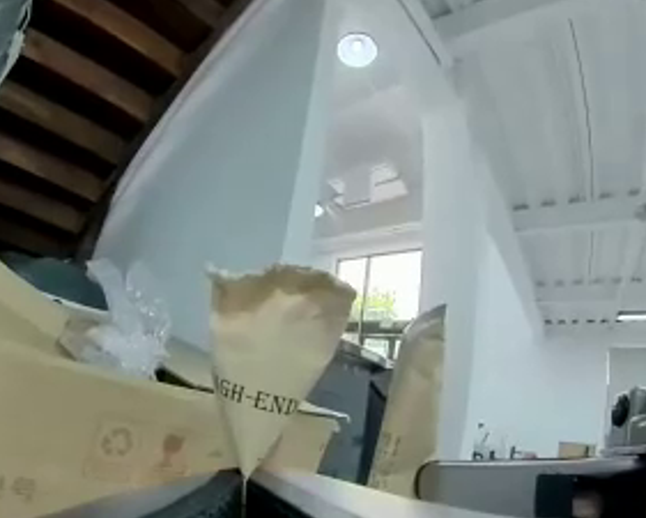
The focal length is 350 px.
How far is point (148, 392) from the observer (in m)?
0.29

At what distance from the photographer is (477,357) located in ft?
4.34

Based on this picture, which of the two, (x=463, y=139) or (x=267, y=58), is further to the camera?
(x=463, y=139)

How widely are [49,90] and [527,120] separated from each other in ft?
9.13

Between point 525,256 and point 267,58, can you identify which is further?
point 525,256

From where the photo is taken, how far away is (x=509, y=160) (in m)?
2.61

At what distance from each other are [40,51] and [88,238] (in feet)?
3.63

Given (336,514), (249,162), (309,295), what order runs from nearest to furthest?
(336,514) → (309,295) → (249,162)

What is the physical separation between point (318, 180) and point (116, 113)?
4.022 feet

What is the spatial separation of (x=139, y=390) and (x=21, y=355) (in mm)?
115

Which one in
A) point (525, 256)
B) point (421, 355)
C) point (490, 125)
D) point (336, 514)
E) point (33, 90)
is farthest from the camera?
point (525, 256)

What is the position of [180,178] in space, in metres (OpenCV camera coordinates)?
(-0.619, -0.375, 1.457)

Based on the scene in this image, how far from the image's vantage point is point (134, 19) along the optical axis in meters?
1.28

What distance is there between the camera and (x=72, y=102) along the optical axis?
1.38 meters

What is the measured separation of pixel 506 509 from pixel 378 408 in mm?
1482

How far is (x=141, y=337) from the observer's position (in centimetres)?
42.2

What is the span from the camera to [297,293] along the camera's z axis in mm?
110

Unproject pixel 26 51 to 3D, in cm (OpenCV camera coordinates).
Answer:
(-120.0, -96.7, 106.4)

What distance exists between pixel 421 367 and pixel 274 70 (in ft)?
4.47

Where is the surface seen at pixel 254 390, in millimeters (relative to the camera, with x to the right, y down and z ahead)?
(-20, 39, 98)

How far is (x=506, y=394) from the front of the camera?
18.097 ft

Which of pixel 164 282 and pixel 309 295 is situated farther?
pixel 164 282

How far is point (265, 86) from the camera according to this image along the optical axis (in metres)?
1.27
